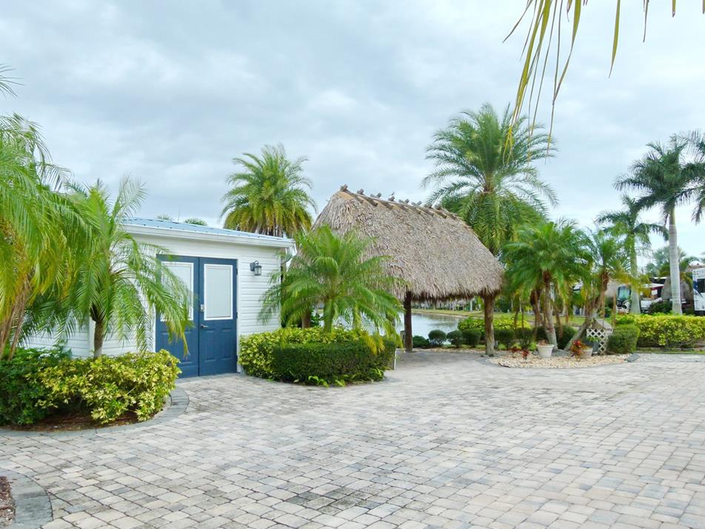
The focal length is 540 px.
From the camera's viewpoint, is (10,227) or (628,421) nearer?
(10,227)

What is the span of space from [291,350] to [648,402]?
5966 millimetres

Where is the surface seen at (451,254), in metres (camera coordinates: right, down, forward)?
(2.85, -0.29, 15.47)

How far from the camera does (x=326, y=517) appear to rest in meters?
3.88

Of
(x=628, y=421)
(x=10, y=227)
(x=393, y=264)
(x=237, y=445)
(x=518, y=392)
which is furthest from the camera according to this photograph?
(x=393, y=264)

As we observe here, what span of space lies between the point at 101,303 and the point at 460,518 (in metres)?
4.92

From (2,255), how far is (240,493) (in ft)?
8.36

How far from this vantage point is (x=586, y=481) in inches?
181

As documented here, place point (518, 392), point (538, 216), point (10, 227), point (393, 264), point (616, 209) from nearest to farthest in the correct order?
point (10, 227)
point (518, 392)
point (393, 264)
point (538, 216)
point (616, 209)

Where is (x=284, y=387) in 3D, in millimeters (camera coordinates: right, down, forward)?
(-1205, 2193, 9524)

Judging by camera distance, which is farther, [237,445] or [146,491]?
[237,445]

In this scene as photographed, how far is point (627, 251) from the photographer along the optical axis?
15.2m

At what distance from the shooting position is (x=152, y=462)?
5.23 meters

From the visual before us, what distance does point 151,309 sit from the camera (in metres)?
8.28

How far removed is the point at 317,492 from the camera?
4.41 metres

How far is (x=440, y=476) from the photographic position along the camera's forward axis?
4.79 m

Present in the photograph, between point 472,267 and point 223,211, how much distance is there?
1523 centimetres

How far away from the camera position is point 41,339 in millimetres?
9622

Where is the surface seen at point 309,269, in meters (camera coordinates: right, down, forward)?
(-0.84, 0.10, 10.65)

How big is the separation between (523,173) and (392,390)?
52.7 ft

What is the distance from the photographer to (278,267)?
1177 centimetres

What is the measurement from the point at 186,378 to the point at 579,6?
9817mm

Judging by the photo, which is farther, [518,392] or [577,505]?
[518,392]
